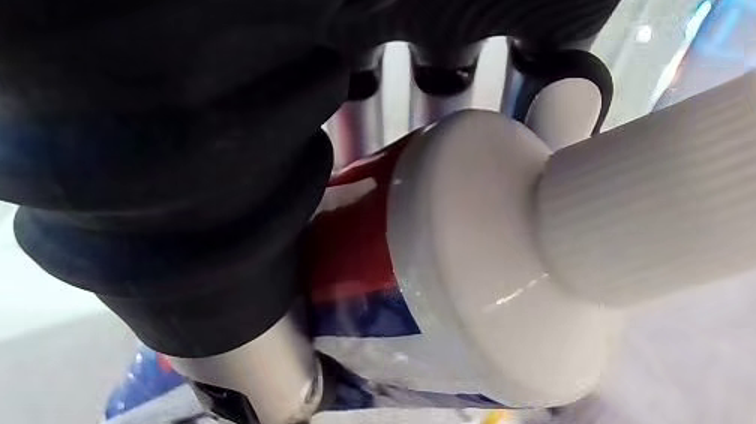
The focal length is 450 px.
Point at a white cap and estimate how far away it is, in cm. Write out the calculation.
Position in the image: (678, 195)
Opposite edges: (641, 118), (709, 280)
Span in pixels = √((709 − 641)² + (280 − 118)²) = 176 px
Actual span ≈ 2.4 cm
Depth = focal length × actual span / span in pixels = 450 × 2.4 / 176 = 6.1 cm
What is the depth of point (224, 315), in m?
0.07
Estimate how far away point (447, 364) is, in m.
0.07
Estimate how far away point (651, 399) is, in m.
0.49
